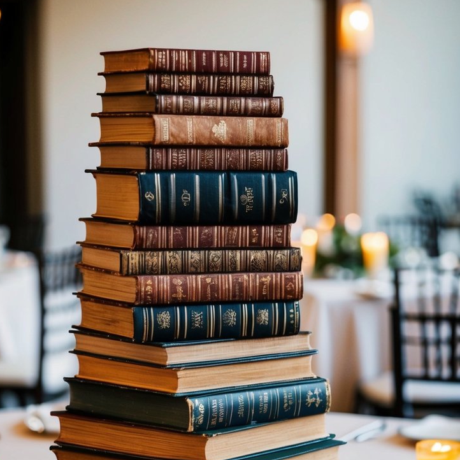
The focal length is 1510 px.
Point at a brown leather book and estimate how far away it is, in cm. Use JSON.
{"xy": [190, 287], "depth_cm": 151.1}
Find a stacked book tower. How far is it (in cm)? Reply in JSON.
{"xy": [194, 316], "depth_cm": 151.2}
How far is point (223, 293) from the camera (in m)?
1.531
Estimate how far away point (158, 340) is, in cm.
149.8
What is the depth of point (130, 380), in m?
1.525
